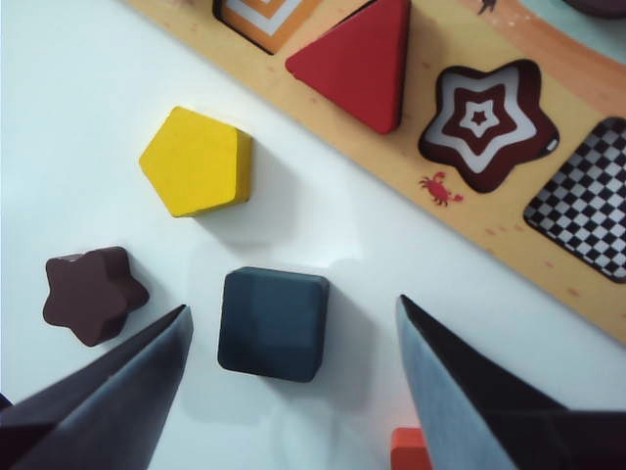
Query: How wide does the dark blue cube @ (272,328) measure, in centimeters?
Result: roughly 3.2 centimeters
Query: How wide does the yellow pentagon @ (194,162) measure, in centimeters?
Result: roughly 3.5 centimeters
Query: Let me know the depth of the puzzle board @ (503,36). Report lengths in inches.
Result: roughly 4.3 inches
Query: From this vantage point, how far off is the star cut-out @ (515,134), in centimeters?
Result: roughly 11.9 centimeters
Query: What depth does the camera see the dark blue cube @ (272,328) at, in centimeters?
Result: roughly 13.7 centimeters
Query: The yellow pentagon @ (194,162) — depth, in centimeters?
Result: roughly 14.0 centimeters
